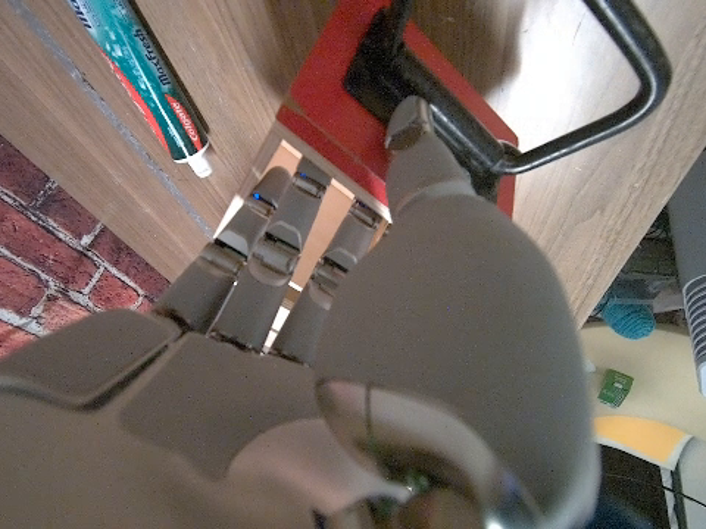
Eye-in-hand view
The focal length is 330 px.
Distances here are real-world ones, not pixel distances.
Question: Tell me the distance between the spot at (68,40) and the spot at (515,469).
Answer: 393 mm

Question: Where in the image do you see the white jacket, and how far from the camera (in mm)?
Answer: Not in this picture

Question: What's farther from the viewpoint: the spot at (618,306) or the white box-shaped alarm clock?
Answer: Can't see any white box-shaped alarm clock

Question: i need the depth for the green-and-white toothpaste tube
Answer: 236 mm

